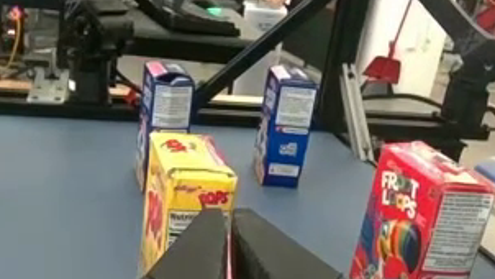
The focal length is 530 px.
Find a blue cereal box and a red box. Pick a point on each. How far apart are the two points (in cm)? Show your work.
Blue cereal box: pixel (282, 138), depth ≈ 59.1 cm
Red box: pixel (431, 199), depth ≈ 34.2 cm
Gap in the image plane ≈ 6.3 cm
Depth gap = 59.1 − 34.2 = 24.9 cm
Distance = √(gap in the image plane² + depth gap²) = √(6.3² + 24.9²) = 25.7 cm
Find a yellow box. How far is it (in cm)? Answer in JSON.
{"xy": [192, 181], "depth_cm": 30.4}
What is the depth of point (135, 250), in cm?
45.6
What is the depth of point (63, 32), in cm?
72.6
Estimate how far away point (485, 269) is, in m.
0.483
